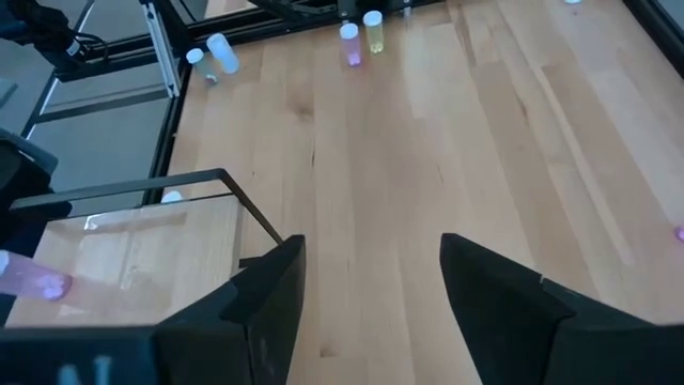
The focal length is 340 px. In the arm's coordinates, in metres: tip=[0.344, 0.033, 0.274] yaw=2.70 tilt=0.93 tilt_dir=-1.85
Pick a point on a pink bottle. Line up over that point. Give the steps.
Pink bottle: pixel (29, 279)
Going straight down, the gripper lands at: (409, 352)
Gap right in the picture ≈ -0.275 m
Gap up in the picture ≈ 0.035 m
Picture right, in the arm's axes = (cos(yaw), sin(yaw)) = (cos(2.70), sin(2.70)) = (-0.904, 0.427)
Picture up, in the arm's axes = (-sin(yaw), cos(yaw)) = (-0.427, -0.904)
Move = gap right * picture right + gap up * picture up = -0.275 * (-0.904, 0.427) + 0.035 * (-0.427, -0.904) = (0.234, -0.149) m
Goal = tip + move = (0.344, 0.033) + (0.234, -0.149) = (0.578, -0.116) m
Length of the move = sqrt(0.234^2 + (-0.149)^2) = 0.277 m
Lined up to begin with (within 0.02 m)? 0.277 >= 0.02, so no
